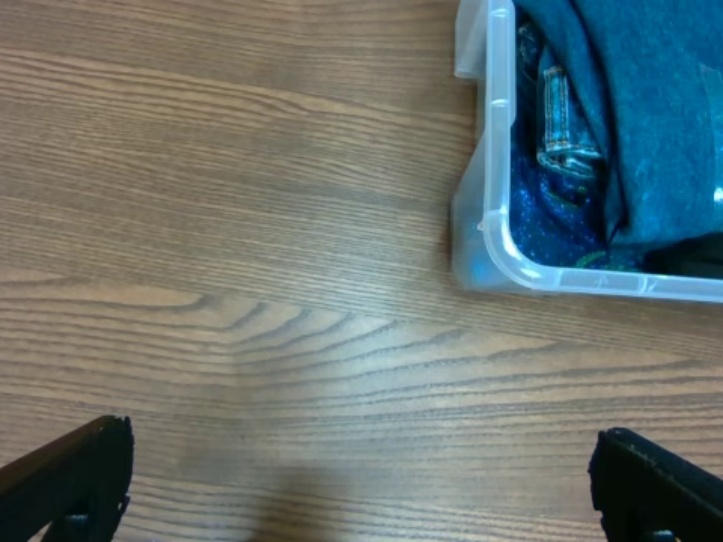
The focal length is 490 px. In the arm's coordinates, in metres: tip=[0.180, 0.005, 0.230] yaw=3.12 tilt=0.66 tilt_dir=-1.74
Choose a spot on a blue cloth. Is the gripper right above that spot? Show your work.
Blue cloth: at (707, 77)
Spot straight below the gripper: (324, 392)
Offset right in the image ≈ 0.192 m
Offset up in the image ≈ 0.167 m
Image right, in the arm's axes = (cos(yaw), sin(yaw)) = (cos(3.12), sin(3.12)) = (-1.000, 0.022)
Image up, in the arm's axes = (-sin(yaw), cos(yaw)) = (-0.022, -1.000)
Move = offset right × image right + offset up × image up = 0.192 × (-1.000, 0.022) + 0.167 × (-0.022, -1.000) = (-0.196, -0.163) m
Goal = tip + move = (0.180, 0.005) + (-0.196, -0.163) = (-0.016, -0.158) m
Distance to move = √((-0.196)² + (-0.163)²) = 0.255 m
Lined up (within 0.02 m)? 0.255 ≥ 0.02, so no
